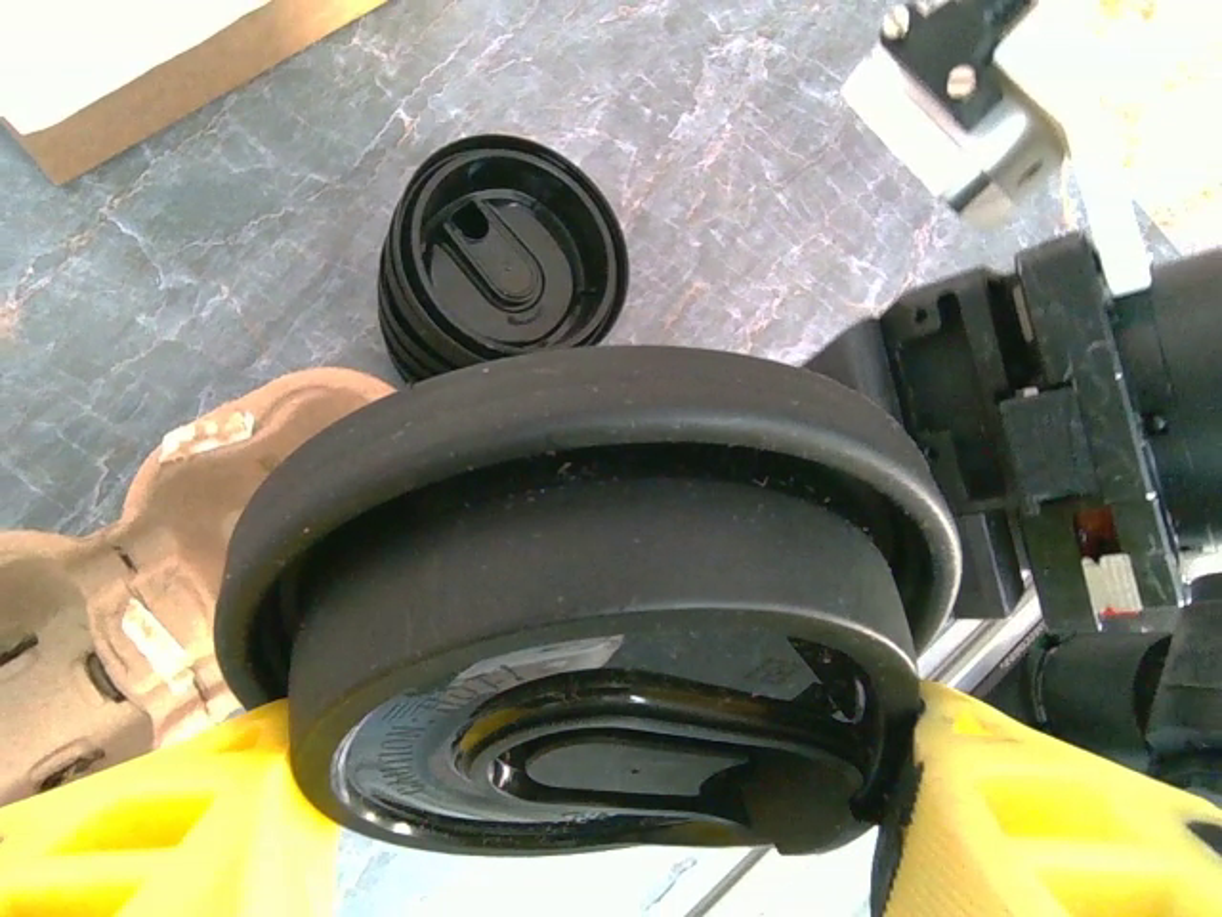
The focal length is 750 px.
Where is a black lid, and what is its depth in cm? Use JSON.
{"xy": [506, 253], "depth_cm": 29.1}
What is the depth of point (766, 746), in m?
0.085
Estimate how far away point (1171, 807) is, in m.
0.063
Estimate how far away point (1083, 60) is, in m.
0.135
